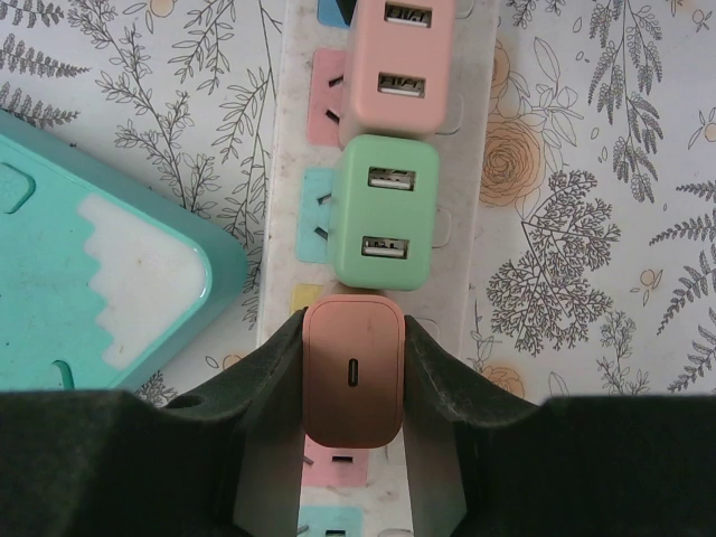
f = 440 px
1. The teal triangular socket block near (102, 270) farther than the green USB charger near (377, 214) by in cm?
2.5
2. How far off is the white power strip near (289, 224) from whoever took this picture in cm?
15.7
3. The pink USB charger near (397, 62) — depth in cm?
11.2
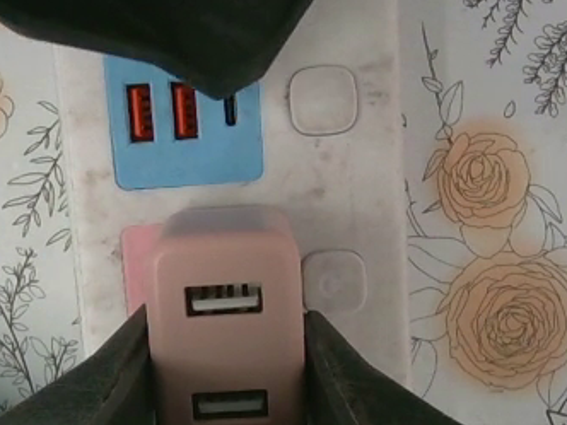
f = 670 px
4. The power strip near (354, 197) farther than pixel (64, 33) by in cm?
6.6
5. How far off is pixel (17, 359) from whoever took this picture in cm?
18.1
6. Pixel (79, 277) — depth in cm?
14.7
